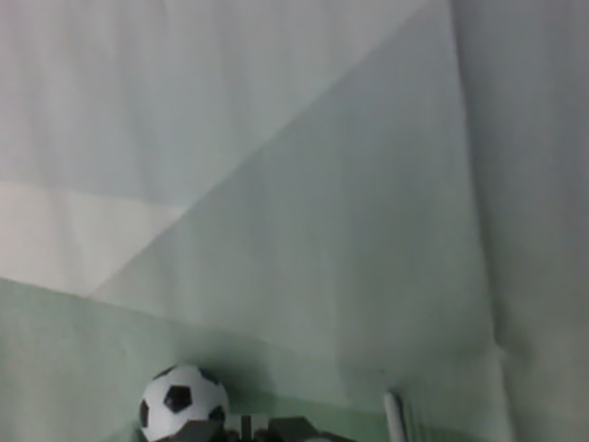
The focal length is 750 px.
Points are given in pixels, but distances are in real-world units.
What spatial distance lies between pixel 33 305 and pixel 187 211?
0.252ft

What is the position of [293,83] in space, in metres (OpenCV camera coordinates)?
(0.000, -0.052, 0.285)

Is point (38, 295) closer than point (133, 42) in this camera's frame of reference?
No

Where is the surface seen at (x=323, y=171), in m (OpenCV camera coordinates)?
(0.011, -0.019, 0.291)

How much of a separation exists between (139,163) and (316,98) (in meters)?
0.074

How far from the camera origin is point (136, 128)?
0.290 m

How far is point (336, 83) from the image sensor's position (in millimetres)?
284

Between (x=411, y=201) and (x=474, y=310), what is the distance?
0.051m

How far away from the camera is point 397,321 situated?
11.85 inches

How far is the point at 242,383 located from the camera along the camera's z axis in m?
0.308

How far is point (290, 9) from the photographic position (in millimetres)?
280

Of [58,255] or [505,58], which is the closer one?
[505,58]

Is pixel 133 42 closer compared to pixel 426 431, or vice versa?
pixel 133 42

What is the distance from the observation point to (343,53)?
282mm

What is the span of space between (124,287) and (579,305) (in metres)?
0.180

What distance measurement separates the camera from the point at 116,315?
1.001ft

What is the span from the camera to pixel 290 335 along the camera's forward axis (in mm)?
304

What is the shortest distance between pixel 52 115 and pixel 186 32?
0.062m

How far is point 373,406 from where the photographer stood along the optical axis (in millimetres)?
308

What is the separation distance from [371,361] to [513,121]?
0.109 metres

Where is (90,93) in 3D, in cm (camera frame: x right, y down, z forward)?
(-8.0, -5.0, 28.8)
